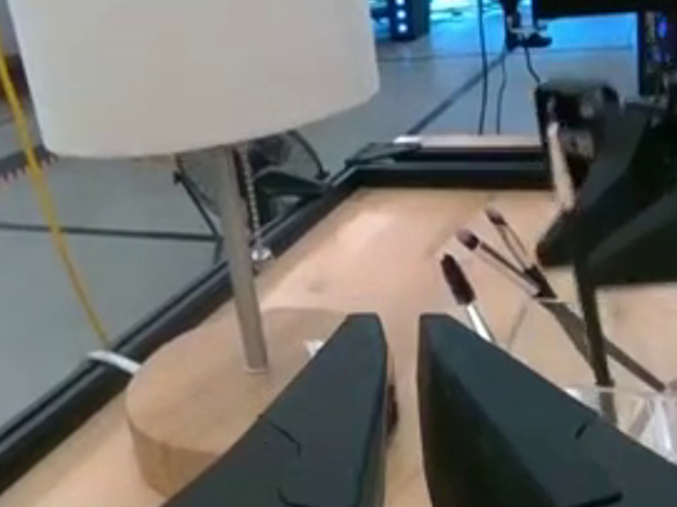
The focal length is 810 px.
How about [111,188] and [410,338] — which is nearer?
[410,338]

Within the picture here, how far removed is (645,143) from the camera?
32.9 centimetres

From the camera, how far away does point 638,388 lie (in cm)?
41.5

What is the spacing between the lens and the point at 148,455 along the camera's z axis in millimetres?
393

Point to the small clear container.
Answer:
(645,378)

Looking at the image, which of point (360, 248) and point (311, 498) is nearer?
point (311, 498)

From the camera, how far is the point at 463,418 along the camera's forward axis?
0.083 metres

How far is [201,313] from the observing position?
1.829ft

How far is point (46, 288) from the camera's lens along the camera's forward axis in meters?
2.964

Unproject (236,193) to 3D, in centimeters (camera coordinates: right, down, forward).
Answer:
(-4.9, -2.9, 38.4)

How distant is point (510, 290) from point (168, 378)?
0.774 feet

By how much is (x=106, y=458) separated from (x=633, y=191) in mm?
294

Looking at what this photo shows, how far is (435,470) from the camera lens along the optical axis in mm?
95

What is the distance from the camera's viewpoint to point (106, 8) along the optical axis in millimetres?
291

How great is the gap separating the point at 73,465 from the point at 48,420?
0.034 m

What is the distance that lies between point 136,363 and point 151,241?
2.872 metres

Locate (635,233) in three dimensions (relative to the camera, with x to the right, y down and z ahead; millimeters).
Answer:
(109, -8, 301)
